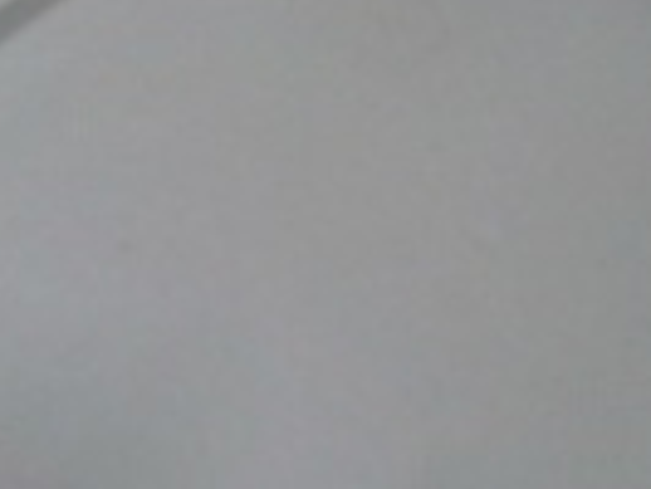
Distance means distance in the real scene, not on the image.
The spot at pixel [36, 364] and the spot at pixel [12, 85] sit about 3.1 inches from each other.
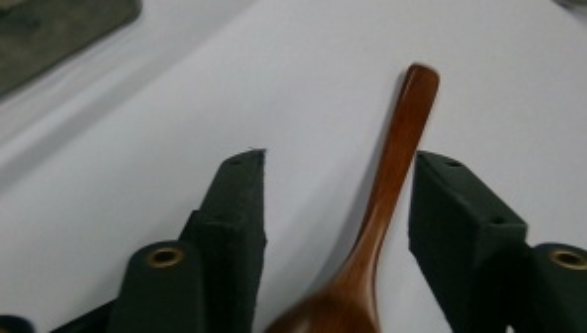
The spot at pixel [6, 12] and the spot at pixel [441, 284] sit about 6.2 inches from each other.
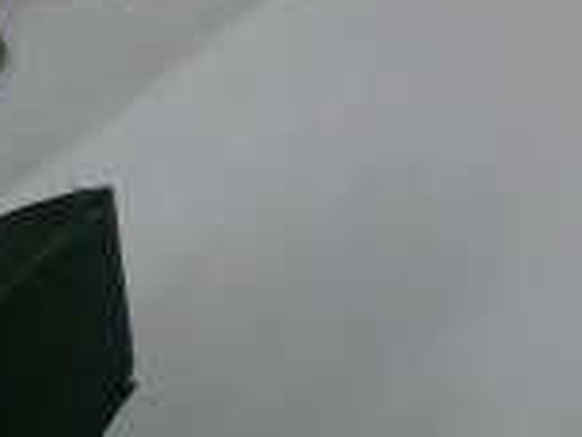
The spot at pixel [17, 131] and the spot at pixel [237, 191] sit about 2.1 inches from each other.
